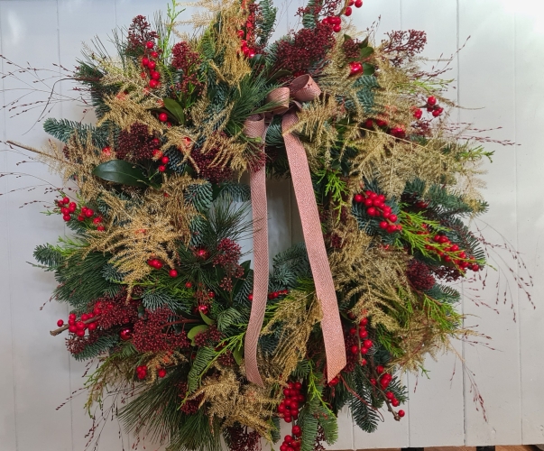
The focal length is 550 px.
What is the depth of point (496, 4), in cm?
83.9
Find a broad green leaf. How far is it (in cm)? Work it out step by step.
Pixel: (121, 173)
Edge pixels: (96, 167), (148, 181)
Span in pixels = √((148 - 96)² + (181 - 167)²) = 54 px
Real span ≈ 6.7 cm
Depth = focal length × real span / span in pixels = 550 × 6.7 / 54 = 68.2 cm
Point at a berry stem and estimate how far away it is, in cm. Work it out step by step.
Pixel: (68, 326)
Edge pixels: (50, 333), (99, 317)
Span in pixels = √((99 - 50)² + (333 - 317)²) = 52 px
Real span ≈ 6.6 cm
Depth = focal length × real span / span in pixels = 550 × 6.6 / 52 = 69.8 cm
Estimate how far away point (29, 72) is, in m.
0.85
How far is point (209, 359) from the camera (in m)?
0.68
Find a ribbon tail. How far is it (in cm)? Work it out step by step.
Pixel: (315, 248)
Edge pixels: (288, 113), (338, 372)
Span in pixels = √((338 - 288)² + (372 - 113)²) = 264 px
Real span ≈ 32.5 cm
Depth = focal length × real span / span in pixels = 550 × 32.5 / 264 = 67.7 cm
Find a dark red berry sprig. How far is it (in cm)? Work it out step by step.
Pixel: (451, 253)
Edge pixels: (420, 233), (478, 270)
Span in pixels = √((478 - 420)² + (270 - 233)²) = 69 px
Real span ≈ 8.4 cm
Depth = focal length × real span / span in pixels = 550 × 8.4 / 69 = 67.0 cm
